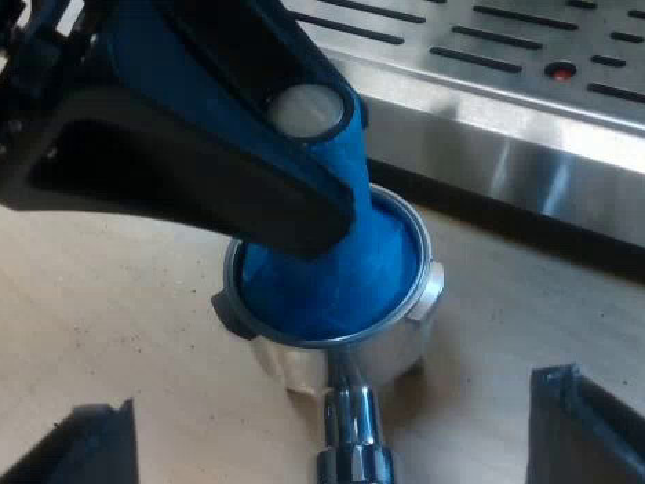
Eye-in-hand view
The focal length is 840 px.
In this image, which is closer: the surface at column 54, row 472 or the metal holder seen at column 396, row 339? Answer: the surface at column 54, row 472
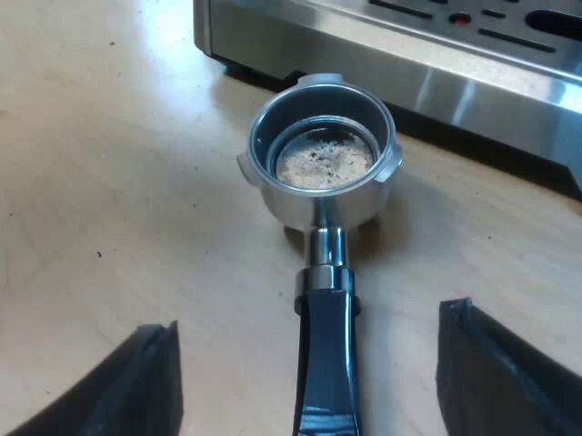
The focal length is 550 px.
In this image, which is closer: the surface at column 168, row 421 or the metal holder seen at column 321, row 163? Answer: the surface at column 168, row 421
